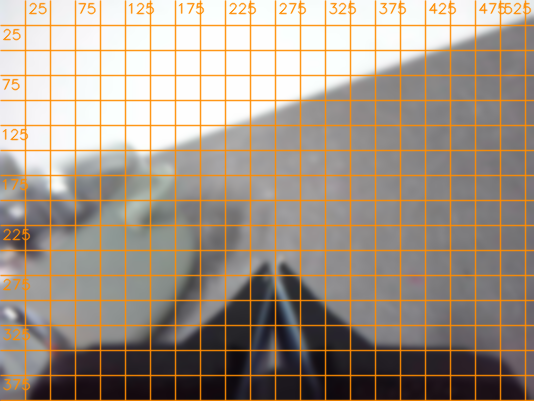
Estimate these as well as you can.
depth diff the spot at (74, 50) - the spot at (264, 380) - 0.677 m
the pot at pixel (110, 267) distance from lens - 0.308 m
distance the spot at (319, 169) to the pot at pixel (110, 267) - 0.296 m
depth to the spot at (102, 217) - 0.306 m
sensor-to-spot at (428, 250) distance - 0.316 m
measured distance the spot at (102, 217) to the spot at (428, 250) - 0.270 m
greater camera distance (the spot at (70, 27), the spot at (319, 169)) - the spot at (70, 27)
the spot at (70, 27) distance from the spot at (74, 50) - 0.043 m
